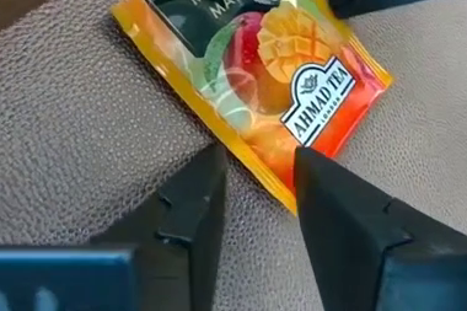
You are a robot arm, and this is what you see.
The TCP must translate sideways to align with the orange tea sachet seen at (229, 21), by 1.0 centimeters to the left.
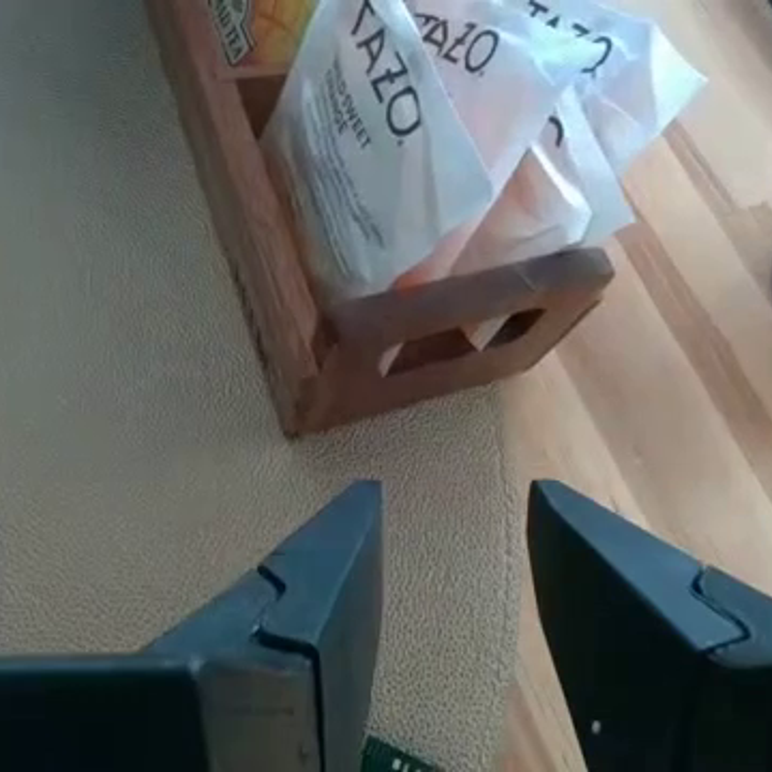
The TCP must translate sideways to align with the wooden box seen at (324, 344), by 2.7 centimeters to the left.
